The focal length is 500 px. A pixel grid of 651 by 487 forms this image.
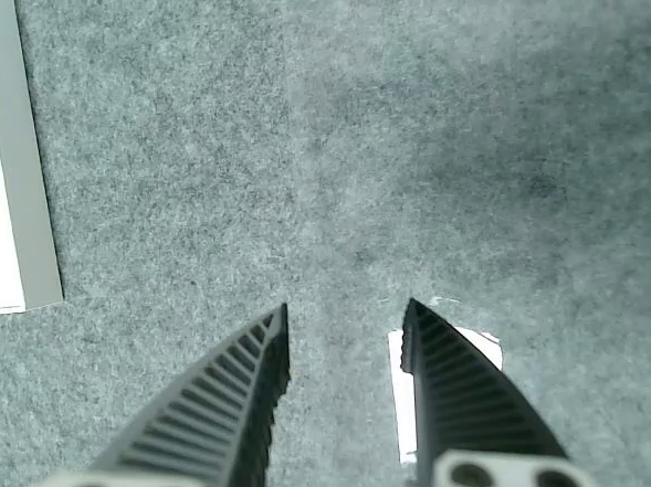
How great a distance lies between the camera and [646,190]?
0.152 metres

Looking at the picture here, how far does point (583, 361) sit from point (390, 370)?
66mm

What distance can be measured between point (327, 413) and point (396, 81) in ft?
0.430

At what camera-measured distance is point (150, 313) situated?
0.232m

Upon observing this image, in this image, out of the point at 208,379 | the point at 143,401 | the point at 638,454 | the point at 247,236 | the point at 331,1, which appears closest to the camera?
the point at 208,379

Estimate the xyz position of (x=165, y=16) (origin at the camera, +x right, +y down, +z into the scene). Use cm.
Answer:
(-6.8, -9.6, 21.1)

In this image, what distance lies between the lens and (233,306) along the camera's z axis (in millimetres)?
214

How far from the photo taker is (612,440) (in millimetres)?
163

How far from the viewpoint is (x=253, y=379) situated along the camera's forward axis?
0.103m

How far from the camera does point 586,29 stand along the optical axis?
0.153m

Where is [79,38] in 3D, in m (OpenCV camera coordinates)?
(-0.113, -0.095, 0.230)

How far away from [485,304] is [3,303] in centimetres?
21.8

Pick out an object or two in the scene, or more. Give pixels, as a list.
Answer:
- white scrap [487, 348]

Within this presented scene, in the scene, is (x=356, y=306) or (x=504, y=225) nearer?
(x=504, y=225)

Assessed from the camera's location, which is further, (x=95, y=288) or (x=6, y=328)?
(x=6, y=328)

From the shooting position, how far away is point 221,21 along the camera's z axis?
20.1 cm

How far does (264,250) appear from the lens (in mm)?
205

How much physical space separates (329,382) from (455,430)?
0.121 meters
